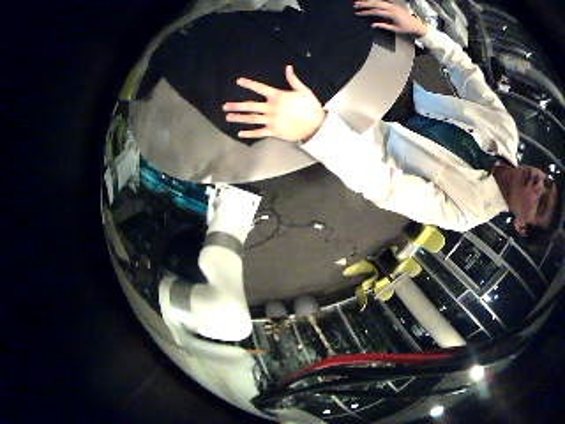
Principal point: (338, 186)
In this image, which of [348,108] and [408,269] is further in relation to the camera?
[408,269]

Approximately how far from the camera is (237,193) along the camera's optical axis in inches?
11.88

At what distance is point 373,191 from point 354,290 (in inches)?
156.92

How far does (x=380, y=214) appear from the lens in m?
1.855

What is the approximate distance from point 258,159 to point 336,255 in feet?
6.417

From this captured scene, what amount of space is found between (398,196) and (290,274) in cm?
202.5

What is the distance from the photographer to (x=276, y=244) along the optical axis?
4.314 ft

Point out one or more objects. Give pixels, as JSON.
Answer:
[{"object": "white sleeve", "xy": [398, 163]}]

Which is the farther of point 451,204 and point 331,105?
point 451,204

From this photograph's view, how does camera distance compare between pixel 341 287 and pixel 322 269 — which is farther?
pixel 341 287

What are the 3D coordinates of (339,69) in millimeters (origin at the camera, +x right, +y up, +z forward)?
(2, 250, 224)

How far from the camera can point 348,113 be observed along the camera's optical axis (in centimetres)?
28.3

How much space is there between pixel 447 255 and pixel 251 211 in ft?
11.865

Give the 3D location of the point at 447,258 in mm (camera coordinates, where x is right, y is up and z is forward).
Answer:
(2569, -1705, 2312)

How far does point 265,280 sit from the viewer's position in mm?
1519

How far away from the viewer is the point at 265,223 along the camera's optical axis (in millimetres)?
1152

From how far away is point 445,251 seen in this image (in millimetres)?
2829

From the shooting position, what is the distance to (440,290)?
9.022 ft
